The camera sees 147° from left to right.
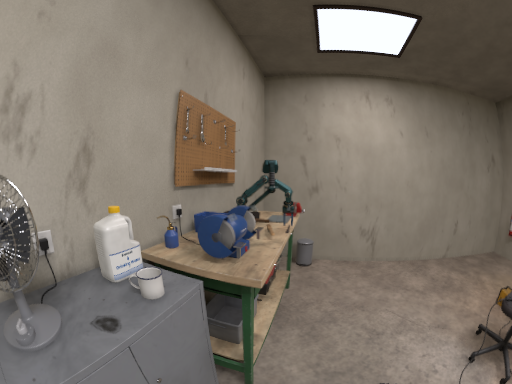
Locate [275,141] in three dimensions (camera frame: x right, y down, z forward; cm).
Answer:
(30.4, -78.9, 304.2)

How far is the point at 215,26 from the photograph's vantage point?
139.0cm

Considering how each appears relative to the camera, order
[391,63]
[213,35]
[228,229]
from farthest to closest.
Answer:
[391,63] > [213,35] > [228,229]

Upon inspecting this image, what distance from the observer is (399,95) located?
2.359 m

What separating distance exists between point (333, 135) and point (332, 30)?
5.036 feet

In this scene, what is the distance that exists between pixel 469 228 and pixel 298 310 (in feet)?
11.288

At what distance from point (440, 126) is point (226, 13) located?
11.469 feet

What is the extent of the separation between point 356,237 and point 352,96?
219.2cm

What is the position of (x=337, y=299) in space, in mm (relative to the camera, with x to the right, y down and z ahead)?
(876, 1156, 1810)

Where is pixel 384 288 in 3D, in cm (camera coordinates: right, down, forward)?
(154.4, 115.9, 185.8)

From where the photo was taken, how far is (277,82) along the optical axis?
2.954 meters

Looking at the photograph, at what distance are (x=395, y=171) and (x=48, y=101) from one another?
11.669 ft

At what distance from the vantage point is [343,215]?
2.801 m

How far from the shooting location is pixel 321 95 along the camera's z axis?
2.764 meters

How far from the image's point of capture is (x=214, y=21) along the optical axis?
1.357 meters

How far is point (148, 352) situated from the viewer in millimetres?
363

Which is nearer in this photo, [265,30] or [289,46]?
[265,30]

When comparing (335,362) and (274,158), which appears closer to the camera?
(335,362)

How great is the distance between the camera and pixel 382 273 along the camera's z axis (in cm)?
223.3

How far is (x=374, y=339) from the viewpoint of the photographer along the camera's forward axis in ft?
3.655

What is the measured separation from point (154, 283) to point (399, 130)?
3399 millimetres

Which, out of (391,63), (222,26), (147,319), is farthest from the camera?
(391,63)

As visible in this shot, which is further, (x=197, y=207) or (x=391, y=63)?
(x=391, y=63)
